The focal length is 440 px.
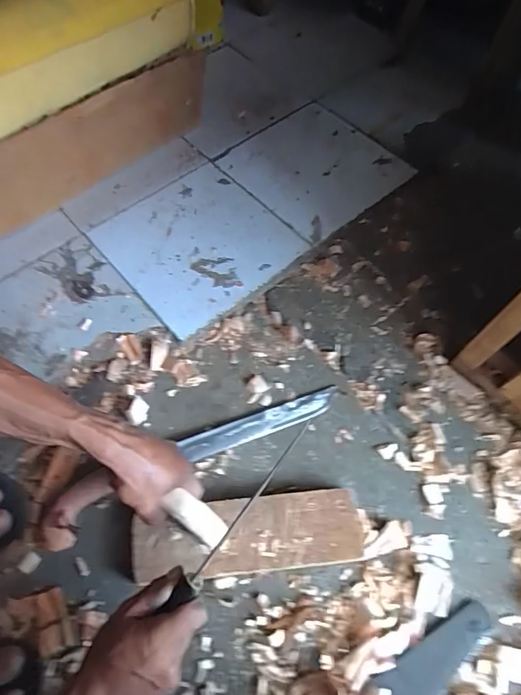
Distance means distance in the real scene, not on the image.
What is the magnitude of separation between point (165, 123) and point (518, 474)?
0.797m

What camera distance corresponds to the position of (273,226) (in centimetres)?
78.9

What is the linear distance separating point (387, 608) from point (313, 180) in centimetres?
69.3

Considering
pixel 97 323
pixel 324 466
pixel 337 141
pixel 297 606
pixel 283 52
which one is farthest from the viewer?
pixel 283 52

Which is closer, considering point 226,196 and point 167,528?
point 167,528

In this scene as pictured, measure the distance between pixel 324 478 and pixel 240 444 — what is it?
0.391ft

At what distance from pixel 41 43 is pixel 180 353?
18.59 inches

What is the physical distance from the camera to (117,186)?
805mm

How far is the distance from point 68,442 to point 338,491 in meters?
0.335

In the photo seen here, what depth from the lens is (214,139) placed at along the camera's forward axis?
867 mm

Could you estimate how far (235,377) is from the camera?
66.1 cm

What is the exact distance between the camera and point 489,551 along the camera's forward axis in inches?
22.59

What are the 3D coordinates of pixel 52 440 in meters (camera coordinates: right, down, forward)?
(-0.199, 0.088, 0.406)

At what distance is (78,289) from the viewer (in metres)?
0.697

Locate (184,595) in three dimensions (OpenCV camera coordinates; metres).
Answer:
(-0.074, 0.232, 0.418)

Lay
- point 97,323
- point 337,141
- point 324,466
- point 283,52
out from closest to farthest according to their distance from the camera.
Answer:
point 324,466 < point 97,323 < point 337,141 < point 283,52

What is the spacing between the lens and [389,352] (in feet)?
2.277

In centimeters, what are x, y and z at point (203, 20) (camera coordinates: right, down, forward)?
(-12.6, -71.1, 91.9)

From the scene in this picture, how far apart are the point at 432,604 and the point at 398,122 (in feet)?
2.783

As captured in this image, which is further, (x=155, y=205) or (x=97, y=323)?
(x=155, y=205)

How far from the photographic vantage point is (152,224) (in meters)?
0.768

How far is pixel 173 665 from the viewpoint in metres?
0.395

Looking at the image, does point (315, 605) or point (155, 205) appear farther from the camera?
point (155, 205)
